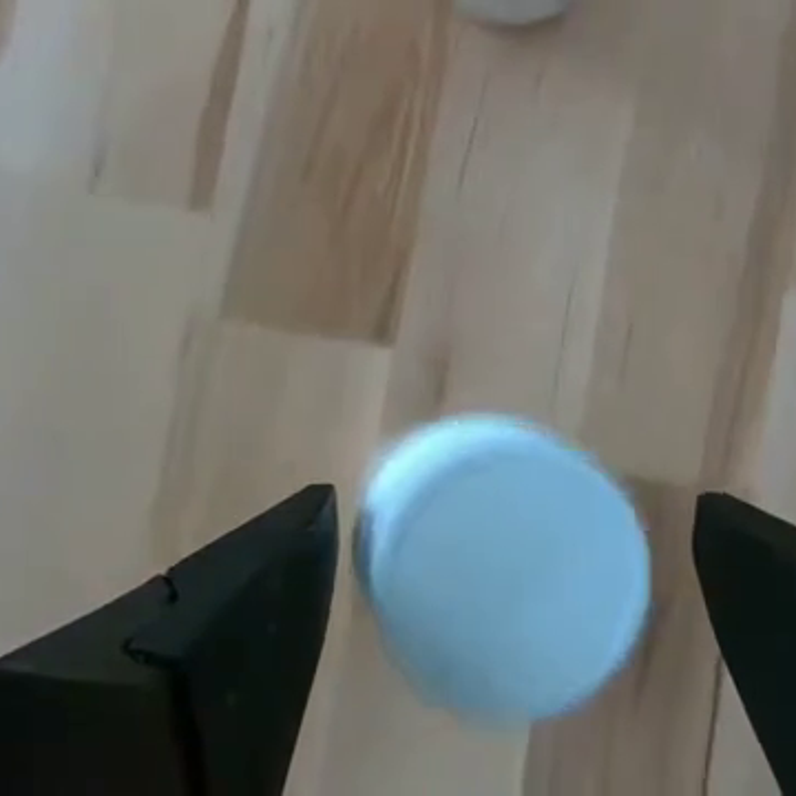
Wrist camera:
how much left or right till im lined up with the small white cylindrical pill bottle
I need it in cm. -> 0.5 left
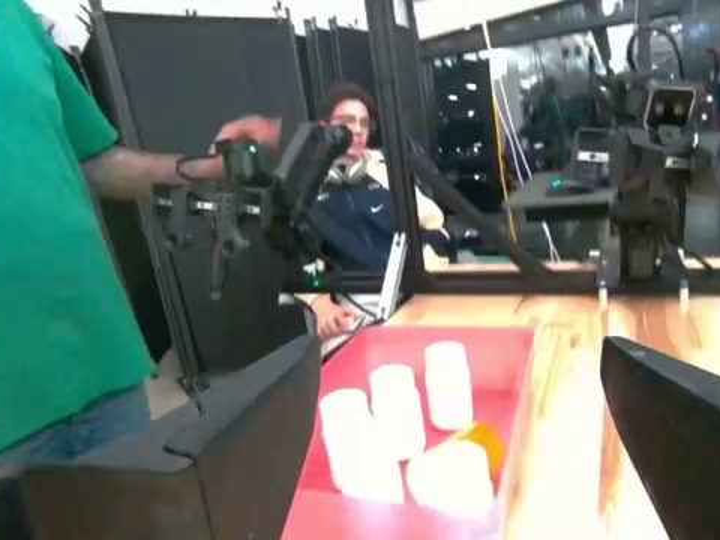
how much left or right till im lined up with the basket near (497, 353)
I need it in cm. -> 6.4 right
